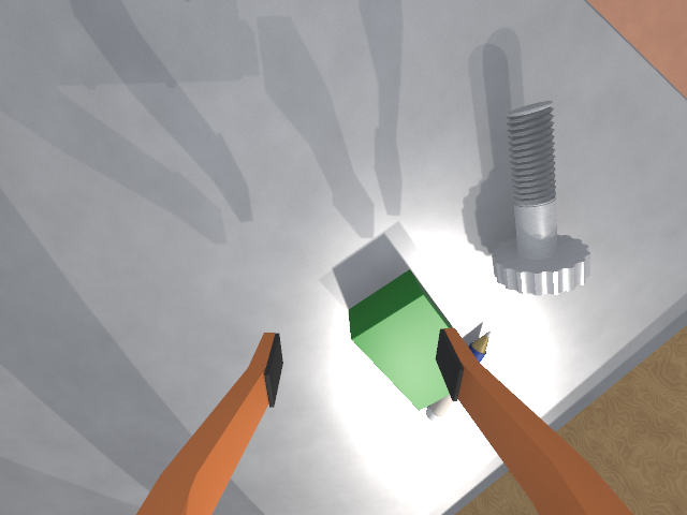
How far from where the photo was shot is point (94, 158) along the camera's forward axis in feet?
0.553

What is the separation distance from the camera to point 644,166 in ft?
0.601

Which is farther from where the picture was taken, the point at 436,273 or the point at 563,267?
the point at 436,273

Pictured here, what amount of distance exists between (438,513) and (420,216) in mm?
336

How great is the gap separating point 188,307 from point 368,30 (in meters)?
0.199

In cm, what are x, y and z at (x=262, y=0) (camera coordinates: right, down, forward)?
(-3.8, -12.2, 14.4)

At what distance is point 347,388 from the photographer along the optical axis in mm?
247

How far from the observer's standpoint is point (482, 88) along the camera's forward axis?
0.533ft

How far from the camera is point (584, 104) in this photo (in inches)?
6.61

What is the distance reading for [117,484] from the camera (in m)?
0.285

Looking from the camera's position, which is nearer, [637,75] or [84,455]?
[637,75]

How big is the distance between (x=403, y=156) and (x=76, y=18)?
173 millimetres

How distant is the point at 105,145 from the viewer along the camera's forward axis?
0.166 meters

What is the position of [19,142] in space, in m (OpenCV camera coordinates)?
(-0.175, -0.062, 0.164)

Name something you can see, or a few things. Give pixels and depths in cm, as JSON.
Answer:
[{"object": "block", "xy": [403, 337], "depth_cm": 18.7}, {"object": "bolt", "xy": [537, 214], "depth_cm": 15.8}]

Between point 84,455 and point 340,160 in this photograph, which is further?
point 84,455

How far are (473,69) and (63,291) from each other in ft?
0.934

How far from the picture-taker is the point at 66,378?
0.231m
